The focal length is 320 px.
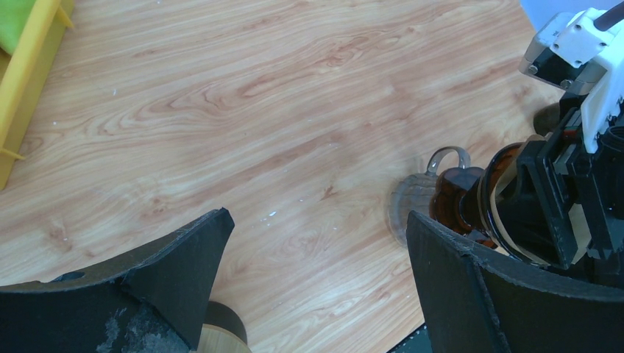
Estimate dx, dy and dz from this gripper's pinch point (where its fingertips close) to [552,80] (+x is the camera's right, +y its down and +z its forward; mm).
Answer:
(139, -75, 35)

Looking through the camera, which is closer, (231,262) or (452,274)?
(452,274)

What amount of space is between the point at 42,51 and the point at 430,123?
1.521ft

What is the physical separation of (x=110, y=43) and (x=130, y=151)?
12.7cm

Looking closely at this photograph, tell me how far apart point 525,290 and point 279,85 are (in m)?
0.380

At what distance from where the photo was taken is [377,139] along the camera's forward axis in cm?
43.3

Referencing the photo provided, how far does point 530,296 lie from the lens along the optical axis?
0.063 meters

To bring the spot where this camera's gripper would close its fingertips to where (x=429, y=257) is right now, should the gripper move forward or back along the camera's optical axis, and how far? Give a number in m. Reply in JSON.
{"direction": "back", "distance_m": 0.030}

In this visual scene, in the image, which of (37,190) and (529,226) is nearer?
(529,226)

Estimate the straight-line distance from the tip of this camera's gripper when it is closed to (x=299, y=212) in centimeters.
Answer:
23.4

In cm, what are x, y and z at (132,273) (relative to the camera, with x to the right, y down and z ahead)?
(-4.5, 2.3, 7.6)

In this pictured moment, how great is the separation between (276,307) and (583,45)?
1.115 ft

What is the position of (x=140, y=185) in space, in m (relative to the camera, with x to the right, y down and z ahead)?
(-0.188, 0.007, 0.336)

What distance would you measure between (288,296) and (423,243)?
0.268 metres

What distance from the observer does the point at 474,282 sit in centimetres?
8.6

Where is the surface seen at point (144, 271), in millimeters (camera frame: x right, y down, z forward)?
(-44, 23, 80)

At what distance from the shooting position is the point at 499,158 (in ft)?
0.850

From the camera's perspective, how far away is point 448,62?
49.8cm

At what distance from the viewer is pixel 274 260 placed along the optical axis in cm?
36.2

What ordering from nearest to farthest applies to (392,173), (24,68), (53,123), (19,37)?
(24,68) < (19,37) < (53,123) < (392,173)

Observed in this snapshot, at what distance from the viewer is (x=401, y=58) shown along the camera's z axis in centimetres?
47.2

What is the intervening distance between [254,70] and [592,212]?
14.13 inches

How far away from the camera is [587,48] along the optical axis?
16.5 cm

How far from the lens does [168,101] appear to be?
0.360 m

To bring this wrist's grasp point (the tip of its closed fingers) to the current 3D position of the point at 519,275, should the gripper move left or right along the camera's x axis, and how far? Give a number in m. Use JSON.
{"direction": "right", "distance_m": 0.050}

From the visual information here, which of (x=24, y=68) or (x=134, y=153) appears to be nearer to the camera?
(x=24, y=68)

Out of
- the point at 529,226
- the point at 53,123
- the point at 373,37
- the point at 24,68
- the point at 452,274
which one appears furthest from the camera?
the point at 373,37
